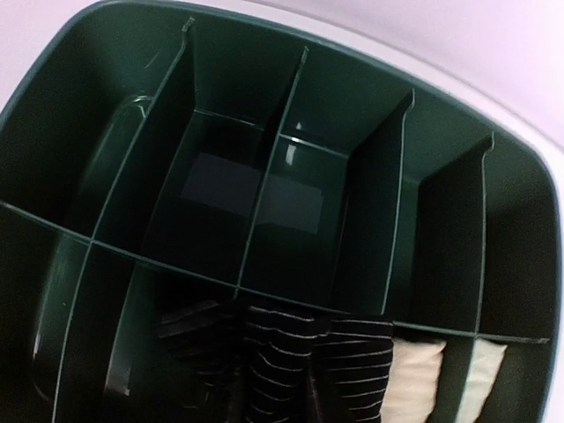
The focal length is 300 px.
Q1. quick check: the dark green plastic tray at (196, 153) left or right of the tool tip
A1. left

Q2. In a straight line, how far is the striped cloth at (326, 348) from the fingertips?
A2. 1.9 cm

Q3. Ignoring left-right and up-down, how far ahead of the fingers along the gripper's axis is the dark green plastic tray at (196, 153)?
A3. 12.4 cm

Q4. Up or down from the gripper's aim in the wrist cam: how far to the dark green plastic tray at (196, 153)?
A4. 3.8 cm up

